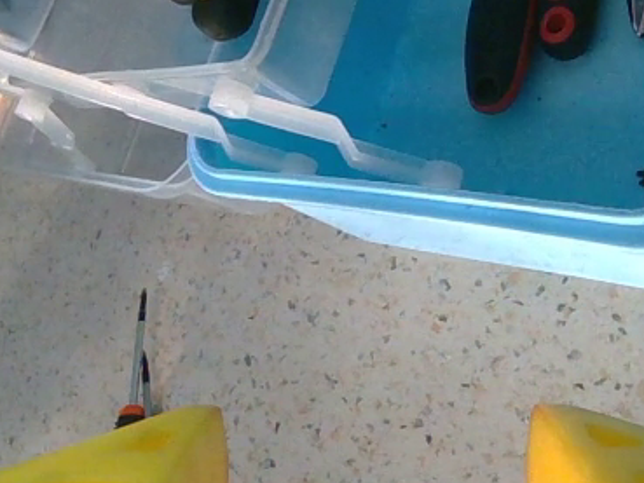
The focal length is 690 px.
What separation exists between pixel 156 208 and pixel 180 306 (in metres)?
0.059

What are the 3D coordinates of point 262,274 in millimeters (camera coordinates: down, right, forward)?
(12, -22, 266)

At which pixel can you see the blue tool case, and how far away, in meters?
(643, 232), 0.108 meters

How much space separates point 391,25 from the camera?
0.249 m

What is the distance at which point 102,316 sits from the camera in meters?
0.326

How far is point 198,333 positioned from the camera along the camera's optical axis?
0.279 m

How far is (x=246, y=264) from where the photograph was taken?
274mm

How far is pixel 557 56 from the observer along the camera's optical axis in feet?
0.648

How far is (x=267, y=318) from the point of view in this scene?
0.844 ft

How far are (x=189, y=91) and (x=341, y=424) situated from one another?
116 millimetres

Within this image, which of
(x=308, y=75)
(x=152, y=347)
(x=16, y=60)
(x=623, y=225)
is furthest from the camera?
(x=152, y=347)

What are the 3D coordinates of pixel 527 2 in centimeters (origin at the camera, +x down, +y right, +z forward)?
(-7.5, 6.4, 20.4)

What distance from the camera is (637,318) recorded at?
0.172 metres

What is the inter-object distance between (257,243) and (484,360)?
111mm

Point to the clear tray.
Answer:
(119, 95)

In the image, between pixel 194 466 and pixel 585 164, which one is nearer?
pixel 194 466

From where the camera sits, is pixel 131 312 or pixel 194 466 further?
pixel 131 312

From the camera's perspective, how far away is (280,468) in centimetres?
23.2

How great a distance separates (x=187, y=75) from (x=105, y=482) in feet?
0.347
